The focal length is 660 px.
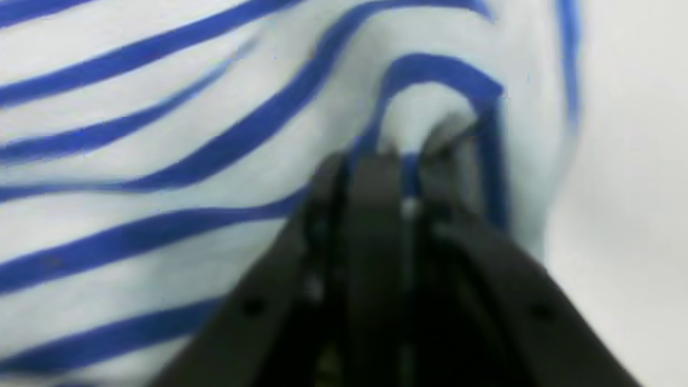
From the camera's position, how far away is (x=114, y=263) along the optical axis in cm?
16.8

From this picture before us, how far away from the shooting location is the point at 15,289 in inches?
6.70

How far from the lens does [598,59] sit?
0.604ft

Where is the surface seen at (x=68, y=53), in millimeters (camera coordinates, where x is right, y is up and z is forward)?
(-67, 34, 173)

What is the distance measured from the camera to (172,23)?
172mm

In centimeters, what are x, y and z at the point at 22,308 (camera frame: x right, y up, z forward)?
(-8.0, -2.9, 17.0)

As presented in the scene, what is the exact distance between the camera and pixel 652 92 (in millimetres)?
183

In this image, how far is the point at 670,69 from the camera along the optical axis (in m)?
0.183

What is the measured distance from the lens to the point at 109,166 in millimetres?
170

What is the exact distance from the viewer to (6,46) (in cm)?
17.4

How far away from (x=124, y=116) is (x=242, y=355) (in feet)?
0.361

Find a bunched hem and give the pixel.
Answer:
(442,86)

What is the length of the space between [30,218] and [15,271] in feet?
0.045
